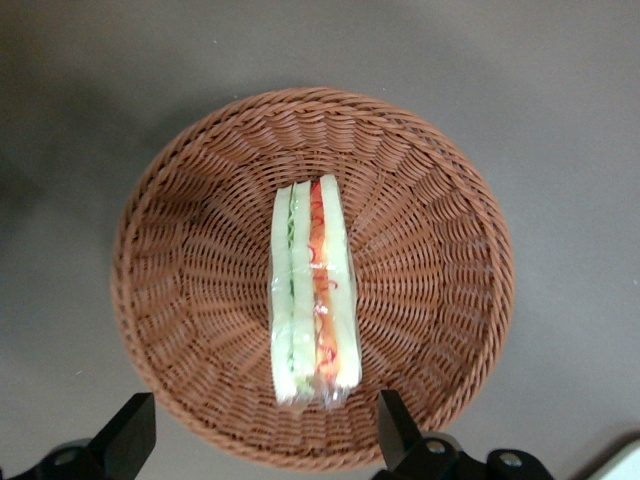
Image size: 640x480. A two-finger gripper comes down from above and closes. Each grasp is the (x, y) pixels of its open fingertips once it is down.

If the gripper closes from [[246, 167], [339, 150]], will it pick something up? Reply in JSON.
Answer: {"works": false, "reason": "misses"}

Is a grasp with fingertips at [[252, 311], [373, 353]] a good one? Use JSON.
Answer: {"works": true}

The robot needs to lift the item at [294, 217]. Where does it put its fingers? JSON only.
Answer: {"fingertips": [[243, 330], [380, 289]]}

